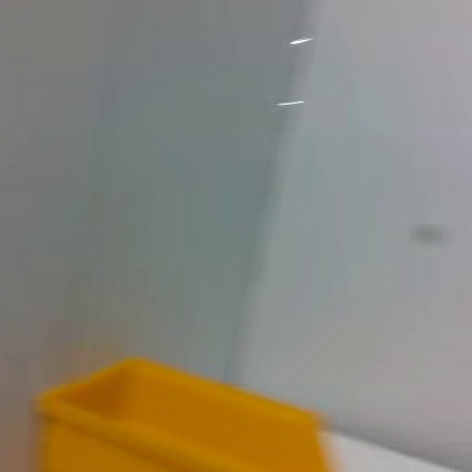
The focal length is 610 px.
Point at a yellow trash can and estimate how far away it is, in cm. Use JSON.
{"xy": [175, 430], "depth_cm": 55.6}
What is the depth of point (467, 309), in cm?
72.3
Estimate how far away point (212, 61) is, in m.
0.57
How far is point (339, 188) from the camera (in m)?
0.78
